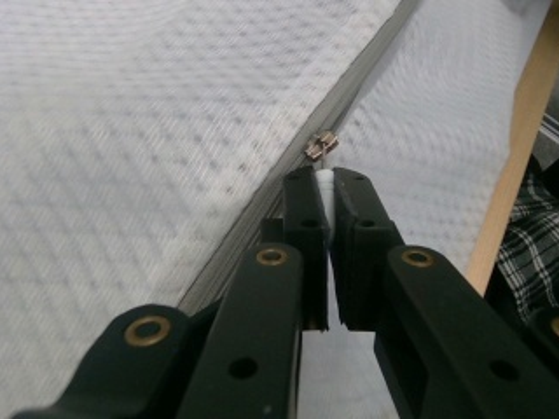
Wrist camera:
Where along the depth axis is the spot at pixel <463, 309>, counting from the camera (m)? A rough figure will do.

Looks like 0.06 m.

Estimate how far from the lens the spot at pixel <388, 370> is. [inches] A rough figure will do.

Maybe 3 in.

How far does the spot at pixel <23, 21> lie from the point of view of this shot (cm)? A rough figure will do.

17 cm, roughly.

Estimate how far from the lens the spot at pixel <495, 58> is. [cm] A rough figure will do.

The depth is 22 cm.

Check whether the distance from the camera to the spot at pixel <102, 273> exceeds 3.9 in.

Yes.

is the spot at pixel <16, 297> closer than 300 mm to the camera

Yes.

